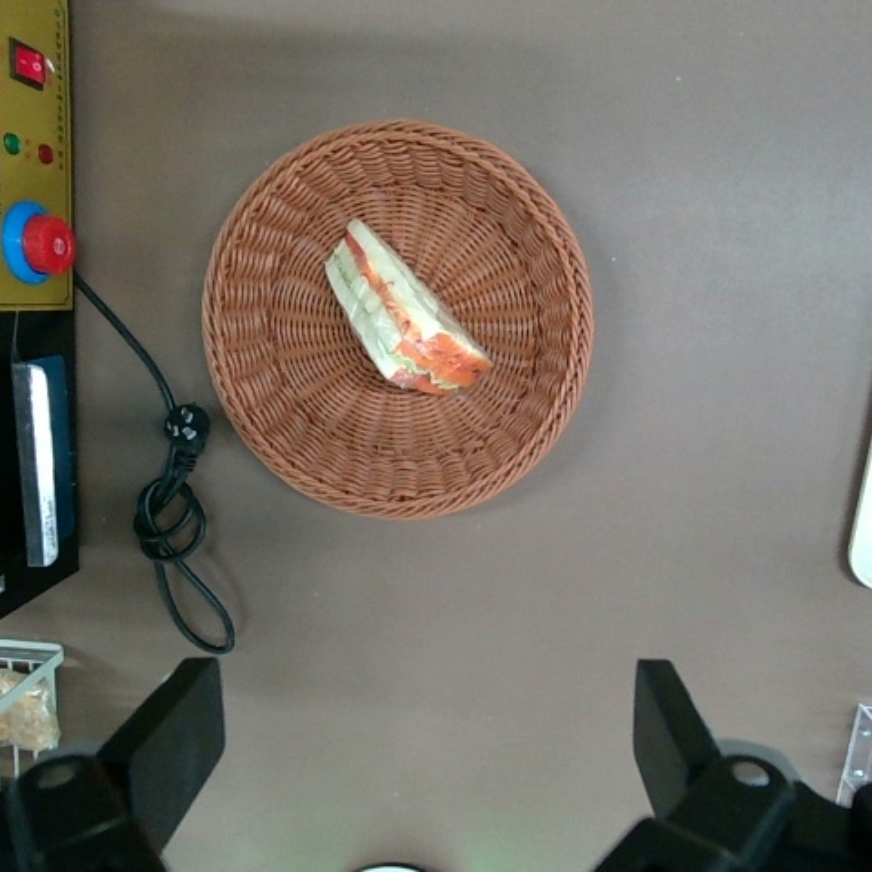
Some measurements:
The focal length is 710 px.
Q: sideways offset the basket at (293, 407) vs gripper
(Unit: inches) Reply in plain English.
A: Compared with the fingertips, the basket at (293, 407) sits off to the side by 5.6 in left.
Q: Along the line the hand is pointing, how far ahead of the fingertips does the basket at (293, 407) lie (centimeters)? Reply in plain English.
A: To be level with the basket at (293, 407), the gripper must still advance 42.2 cm.
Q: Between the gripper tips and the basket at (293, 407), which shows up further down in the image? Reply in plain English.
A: In the image, the gripper tips appear further down.
